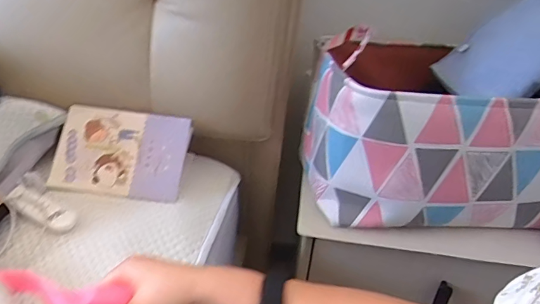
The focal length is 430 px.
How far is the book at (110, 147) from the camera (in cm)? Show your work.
Endpoints: (57, 143), (185, 160)
Physical span ≈ 20.3 cm
Span in pixels = √((185 − 57)² + (160 − 143)²) = 129 px
Distance from the camera = focal length × physical span / span in pixels = 430 × 20.3 / 129 = 67.7 cm
